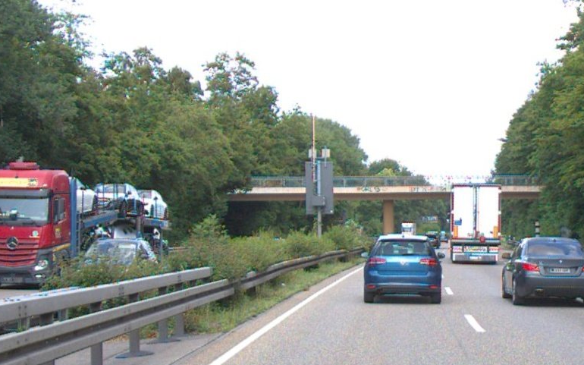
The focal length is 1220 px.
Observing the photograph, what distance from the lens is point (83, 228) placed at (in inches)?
1711

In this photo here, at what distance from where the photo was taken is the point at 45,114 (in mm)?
51323

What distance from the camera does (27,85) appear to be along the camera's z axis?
53.0 meters

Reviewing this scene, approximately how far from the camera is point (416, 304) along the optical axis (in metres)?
27.5

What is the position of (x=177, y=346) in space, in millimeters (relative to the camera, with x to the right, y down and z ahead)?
(-1651, 2264, 17874)

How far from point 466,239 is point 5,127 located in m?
23.2

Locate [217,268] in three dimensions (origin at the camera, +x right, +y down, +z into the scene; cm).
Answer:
(-135, 150, 2255)

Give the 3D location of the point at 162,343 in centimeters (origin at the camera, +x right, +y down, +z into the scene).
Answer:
(-201, 240, 1930)

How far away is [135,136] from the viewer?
73601 mm

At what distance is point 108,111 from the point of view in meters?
73.8

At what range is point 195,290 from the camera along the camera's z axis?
20.6 meters

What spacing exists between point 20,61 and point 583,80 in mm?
29382

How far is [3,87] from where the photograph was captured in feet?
177

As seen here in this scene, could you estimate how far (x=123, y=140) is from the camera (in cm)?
7319
